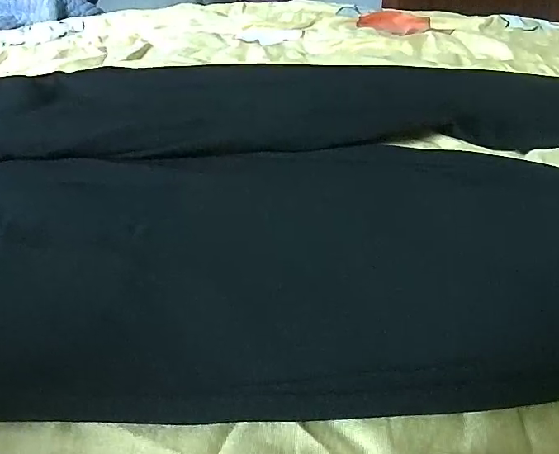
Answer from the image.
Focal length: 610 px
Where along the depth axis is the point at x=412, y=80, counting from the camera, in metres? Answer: approximately 0.407 metres
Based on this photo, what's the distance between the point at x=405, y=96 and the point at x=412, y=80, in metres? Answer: approximately 0.033 metres
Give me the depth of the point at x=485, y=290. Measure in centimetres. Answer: approximately 20.9 centimetres
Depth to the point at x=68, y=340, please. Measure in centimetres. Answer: approximately 19.1 centimetres
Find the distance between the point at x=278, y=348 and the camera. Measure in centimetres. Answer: approximately 18.8 centimetres
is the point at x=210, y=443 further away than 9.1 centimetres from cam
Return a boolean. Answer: true
